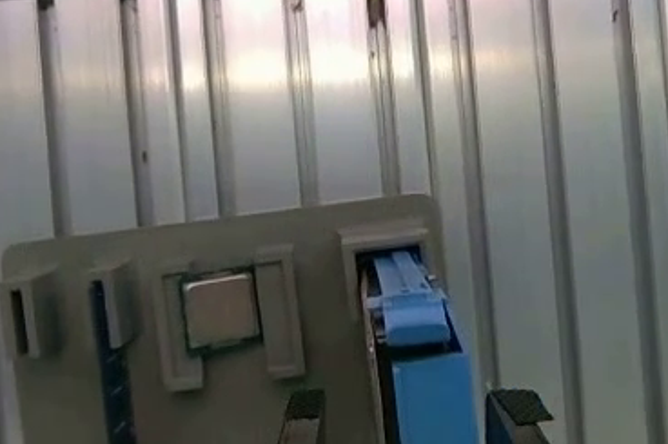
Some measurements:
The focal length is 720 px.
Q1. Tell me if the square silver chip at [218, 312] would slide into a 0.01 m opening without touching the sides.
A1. No

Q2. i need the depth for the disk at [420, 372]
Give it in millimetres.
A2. ~189 mm

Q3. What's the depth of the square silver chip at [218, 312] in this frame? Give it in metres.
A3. ~0.329 m

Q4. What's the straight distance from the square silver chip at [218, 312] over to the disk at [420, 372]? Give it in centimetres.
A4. ~16.3 cm

